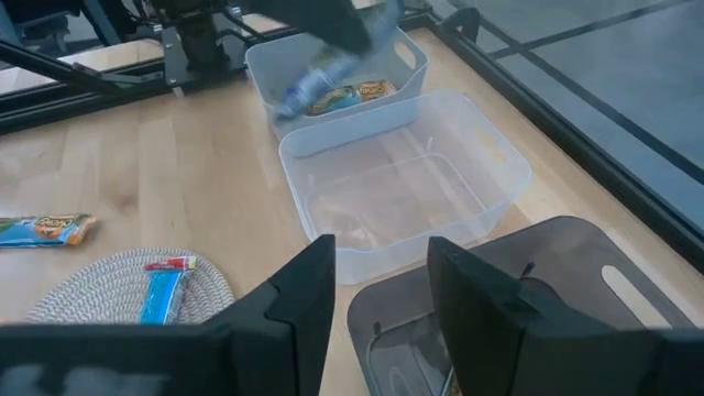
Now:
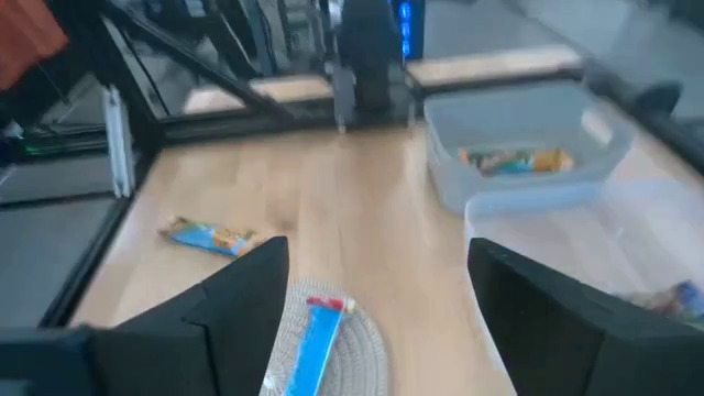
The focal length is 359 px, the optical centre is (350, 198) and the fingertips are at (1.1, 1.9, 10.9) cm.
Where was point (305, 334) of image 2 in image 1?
[145, 299]
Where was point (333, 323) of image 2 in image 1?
[173, 281]
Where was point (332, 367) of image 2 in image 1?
[180, 321]
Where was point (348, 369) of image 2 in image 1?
[197, 318]
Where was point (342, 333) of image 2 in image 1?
[189, 289]
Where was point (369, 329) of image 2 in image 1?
[213, 277]
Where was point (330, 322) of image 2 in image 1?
[169, 281]
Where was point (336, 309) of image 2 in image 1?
[176, 268]
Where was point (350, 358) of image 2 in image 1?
[198, 308]
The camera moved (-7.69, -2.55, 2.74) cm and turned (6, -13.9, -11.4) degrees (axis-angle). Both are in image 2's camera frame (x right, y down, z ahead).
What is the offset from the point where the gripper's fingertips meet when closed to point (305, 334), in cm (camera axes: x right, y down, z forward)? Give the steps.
Same point in image 1: (145, 299)
Lens distortion: small
With the camera's turn undone = (145, 299) rotated by (-6, 13.9, 11.4) degrees = (226, 296)
Parallax in x = 226 - 305 = -79 px
Pixels from centre = 226 - 350 = -124 px
Depth = (focal length × move right - pixels from centre × move ahead) / parallax = (359 × (-7.69) - (-124) × 2.74) / (-79) = (-2760.71 - (-339.76)) / (-79) = -2420.95 / (-79) = 30.6 cm
Right of the camera = (x - centre x) × depth / focal length = (305 - 350) × 30.6 / 359 = -3.8 cm
Down from the camera = (y - centre y) × depth / focal length = (334 - 198) × 30.6 / 359 = 11.6 cm
From the fingertips = (right, down, depth) - fingertips = (-3.8, 11.6, 30.6) - (1.1, 1.9, 10.9) = (-4.9, 9.7, 19.7) cm
Between the fingers? no
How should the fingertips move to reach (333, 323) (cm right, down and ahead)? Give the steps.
Same point in image 1: (173, 281)
Lens distortion: small
With the camera's turn undone = (173, 281) rotated by (-6, 13.9, 11.4) degrees = (253, 286)
Parallax in x = 253 - 333 = -80 px
Pixels from centre = 253 - 350 = -97 px
Depth = (focal length × move right - pixels from centre × move ahead) / parallax = (359 × (-7.69) - (-97) × 2.74) / (-80) = (-2760.71 - (-265.78)) / (-80) = -2494.93 / (-80) = 31.2 cm
Right of the camera = (x - centre x) × depth / focal length = (333 - 350) × 31.2 / 359 = -1.5 cm
Down from the camera = (y - centre y) × depth / focal length = (323 - 198) × 31.2 / 359 = 10.9 cm
From the fingertips = (right, down, depth) - fingertips = (-1.5, 10.9, 31.2) - (1.1, 1.9, 10.9) = (-2.6, 9.0, 20.3) cm
Between the fingers? no
